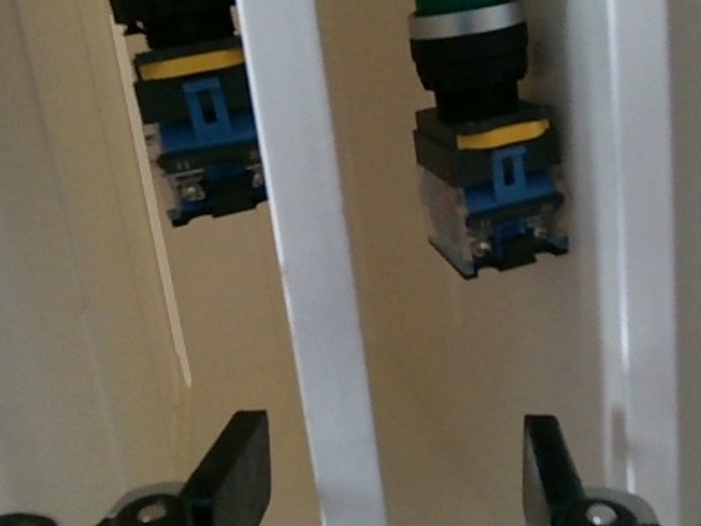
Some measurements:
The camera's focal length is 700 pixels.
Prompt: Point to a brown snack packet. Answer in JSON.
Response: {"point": null}

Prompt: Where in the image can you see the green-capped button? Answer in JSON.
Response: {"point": [476, 119]}

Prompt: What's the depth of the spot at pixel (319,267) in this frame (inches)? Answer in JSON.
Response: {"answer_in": 4.6}

